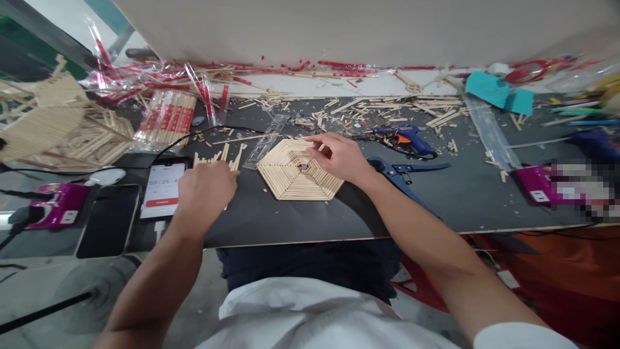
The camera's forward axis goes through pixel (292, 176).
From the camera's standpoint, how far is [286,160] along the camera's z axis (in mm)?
326

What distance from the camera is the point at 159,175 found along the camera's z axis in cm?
30.1

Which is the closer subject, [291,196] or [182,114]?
[291,196]

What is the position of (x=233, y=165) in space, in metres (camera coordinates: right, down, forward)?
(-0.126, -0.031, 0.326)

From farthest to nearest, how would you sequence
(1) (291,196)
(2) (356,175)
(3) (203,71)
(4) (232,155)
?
(3) (203,71) > (4) (232,155) > (1) (291,196) > (2) (356,175)

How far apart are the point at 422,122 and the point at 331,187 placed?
1.102ft

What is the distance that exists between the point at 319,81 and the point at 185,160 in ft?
1.46

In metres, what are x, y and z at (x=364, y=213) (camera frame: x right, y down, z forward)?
(0.138, 0.094, 0.296)

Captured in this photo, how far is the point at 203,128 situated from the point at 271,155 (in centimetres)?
18.6

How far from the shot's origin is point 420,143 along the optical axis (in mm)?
329

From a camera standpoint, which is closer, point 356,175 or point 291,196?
point 356,175

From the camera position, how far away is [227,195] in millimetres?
227

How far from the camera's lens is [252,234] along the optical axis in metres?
0.27

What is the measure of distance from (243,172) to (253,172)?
0.074 feet

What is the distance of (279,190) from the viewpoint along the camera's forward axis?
30.1 cm

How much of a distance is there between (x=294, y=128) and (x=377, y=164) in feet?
0.72

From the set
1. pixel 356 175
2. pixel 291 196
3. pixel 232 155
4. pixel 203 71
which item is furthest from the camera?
pixel 203 71

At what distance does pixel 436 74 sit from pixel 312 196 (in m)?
0.60

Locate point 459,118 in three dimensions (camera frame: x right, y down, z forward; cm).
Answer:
(43.2, -19.6, 39.8)

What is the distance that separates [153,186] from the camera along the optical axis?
11.46 inches

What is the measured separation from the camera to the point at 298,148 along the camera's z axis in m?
0.34

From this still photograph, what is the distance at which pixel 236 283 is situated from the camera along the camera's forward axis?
0.36 meters
